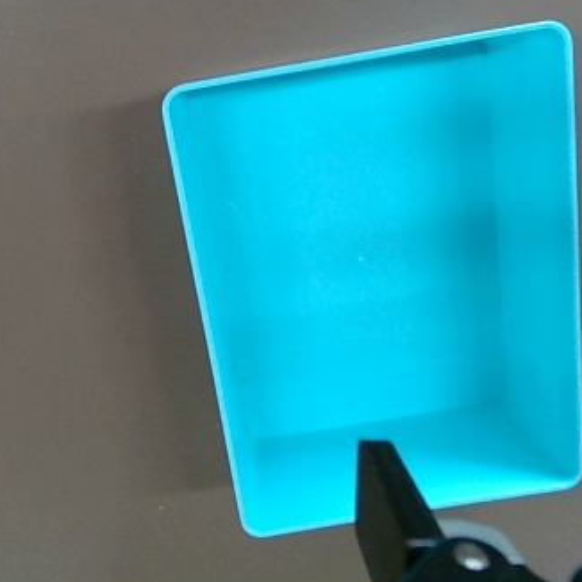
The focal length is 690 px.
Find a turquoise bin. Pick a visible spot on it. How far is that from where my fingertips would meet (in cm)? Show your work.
Where the fingertips would meet: at (160, 456), depth ≈ 16.4 cm
Turquoise bin: at (377, 202), depth ≈ 52.4 cm
Forward = object depth − fingertip depth = 52.4 − 16.4 = 36.0 cm
Right of the fingertips ≈ 14.1 cm
Down from the fingertips ≈ -6.1 cm
Total distance = √(forward² + right² + down²) = √(36.0² + 14.1² + (-6.1)²) = 39.1 cm
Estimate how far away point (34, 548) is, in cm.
59.8
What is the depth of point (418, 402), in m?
0.568
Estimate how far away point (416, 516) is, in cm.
11.6
